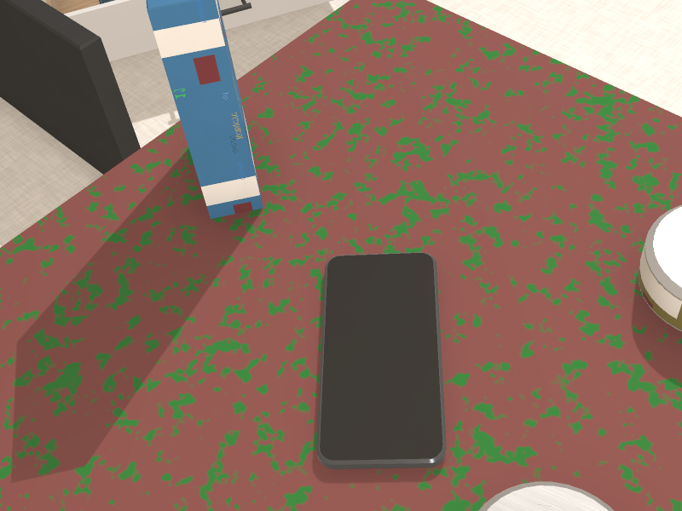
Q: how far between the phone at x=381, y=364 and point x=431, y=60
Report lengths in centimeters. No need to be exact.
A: 29 centimeters
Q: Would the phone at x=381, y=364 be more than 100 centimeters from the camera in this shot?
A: nope
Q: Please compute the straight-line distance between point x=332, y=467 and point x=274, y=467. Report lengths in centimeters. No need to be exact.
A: I get 3 centimeters.
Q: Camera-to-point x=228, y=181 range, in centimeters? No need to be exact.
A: Estimated at 60 centimeters.
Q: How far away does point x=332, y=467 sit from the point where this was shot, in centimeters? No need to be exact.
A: Roughly 49 centimeters.
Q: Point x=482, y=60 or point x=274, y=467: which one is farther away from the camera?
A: I'd go with point x=482, y=60.
